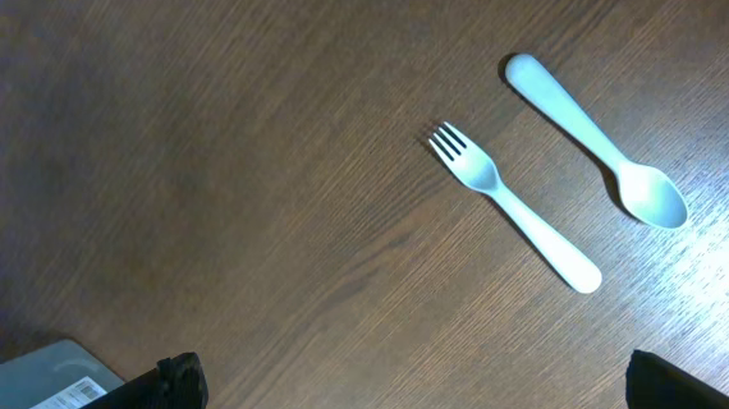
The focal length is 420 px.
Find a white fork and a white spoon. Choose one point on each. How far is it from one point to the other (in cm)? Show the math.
White fork: pixel (470, 164), depth ≈ 29.1 cm
White spoon: pixel (652, 198), depth ≈ 28.3 cm
Offset across the image ≈ 12.7 cm
Depth offset = 29.1 − 28.3 = 0.8 cm
Distance = √(offset across the image² + depth offset²) = √(12.7² + 0.8²) = 12.7 cm
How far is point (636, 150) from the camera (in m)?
0.286
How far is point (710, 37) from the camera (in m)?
0.271
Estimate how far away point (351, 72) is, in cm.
29.3
